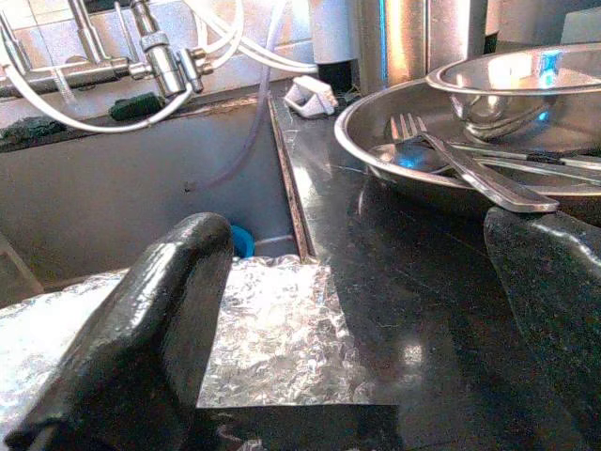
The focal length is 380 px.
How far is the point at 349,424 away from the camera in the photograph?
0.297 feet

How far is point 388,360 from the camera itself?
11.0 cm

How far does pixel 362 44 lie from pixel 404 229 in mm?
214

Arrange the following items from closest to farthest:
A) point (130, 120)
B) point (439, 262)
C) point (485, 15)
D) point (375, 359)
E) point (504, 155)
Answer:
point (375, 359) → point (439, 262) → point (504, 155) → point (485, 15) → point (130, 120)

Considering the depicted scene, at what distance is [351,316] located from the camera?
4.98 inches

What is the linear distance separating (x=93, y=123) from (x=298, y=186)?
0.378m

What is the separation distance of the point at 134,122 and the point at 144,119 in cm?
1.2

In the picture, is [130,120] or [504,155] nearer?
[504,155]

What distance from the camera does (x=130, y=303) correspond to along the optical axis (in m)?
0.061

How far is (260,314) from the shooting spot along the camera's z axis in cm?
11.1

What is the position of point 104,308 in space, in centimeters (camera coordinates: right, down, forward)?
(-3.2, 1.5, 6.2)

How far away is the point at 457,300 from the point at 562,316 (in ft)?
0.185

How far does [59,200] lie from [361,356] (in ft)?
1.767

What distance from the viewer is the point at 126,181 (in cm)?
51.5

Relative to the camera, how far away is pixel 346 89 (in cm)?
39.8

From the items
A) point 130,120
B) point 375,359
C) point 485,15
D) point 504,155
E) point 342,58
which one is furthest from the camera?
point 130,120

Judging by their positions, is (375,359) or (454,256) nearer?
(375,359)

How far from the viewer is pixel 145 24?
0.322 m

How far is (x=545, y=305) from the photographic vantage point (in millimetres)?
76

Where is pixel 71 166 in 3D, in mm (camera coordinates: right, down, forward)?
(-305, -70, 495)

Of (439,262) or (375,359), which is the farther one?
(439,262)

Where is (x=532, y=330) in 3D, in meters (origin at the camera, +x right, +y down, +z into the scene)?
(0.051, 0.024, 0.083)
